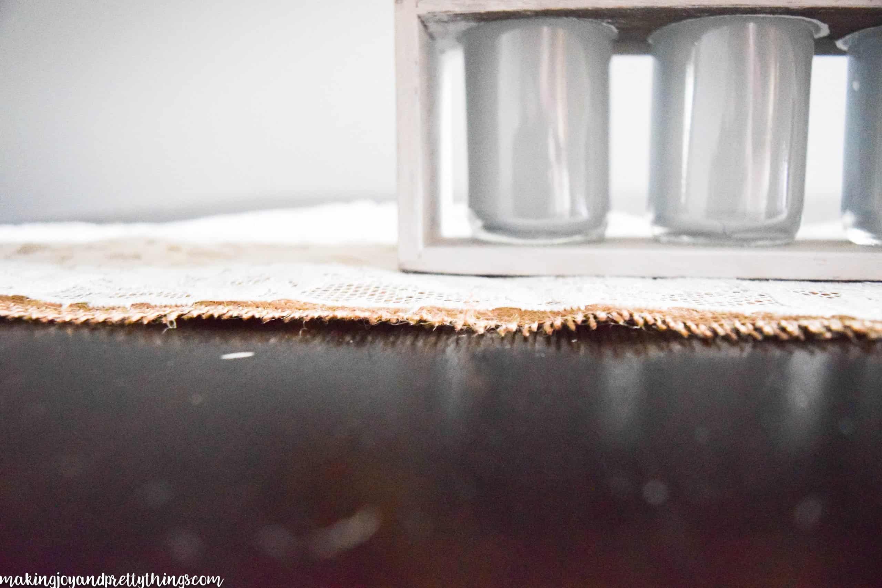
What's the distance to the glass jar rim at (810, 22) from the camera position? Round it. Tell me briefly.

12 in or so.

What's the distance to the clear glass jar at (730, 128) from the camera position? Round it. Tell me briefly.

12 in or so.

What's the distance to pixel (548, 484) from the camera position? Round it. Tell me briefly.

6 in or so.

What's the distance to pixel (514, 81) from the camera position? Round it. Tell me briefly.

12 in or so.

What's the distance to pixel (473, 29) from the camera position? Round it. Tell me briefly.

12 in or so.

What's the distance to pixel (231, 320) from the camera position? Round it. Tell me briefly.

10 in or so.

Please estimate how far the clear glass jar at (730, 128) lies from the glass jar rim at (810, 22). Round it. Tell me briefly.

Approximately 2 in.

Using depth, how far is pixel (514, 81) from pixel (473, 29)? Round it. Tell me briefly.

Looks like 1 in.

